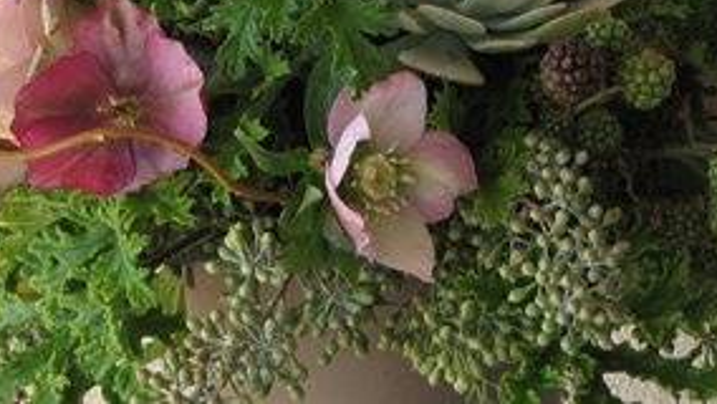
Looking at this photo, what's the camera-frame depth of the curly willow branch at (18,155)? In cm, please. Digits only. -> 96.5
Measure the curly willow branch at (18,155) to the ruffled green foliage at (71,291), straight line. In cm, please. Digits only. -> 7.2
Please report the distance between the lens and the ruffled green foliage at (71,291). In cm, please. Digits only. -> 101.2
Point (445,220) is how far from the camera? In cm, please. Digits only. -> 101.0
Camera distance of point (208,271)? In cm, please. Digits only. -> 101.1
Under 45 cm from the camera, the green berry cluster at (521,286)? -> no
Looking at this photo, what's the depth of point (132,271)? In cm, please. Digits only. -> 97.8
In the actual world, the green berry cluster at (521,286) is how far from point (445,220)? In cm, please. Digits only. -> 4.1
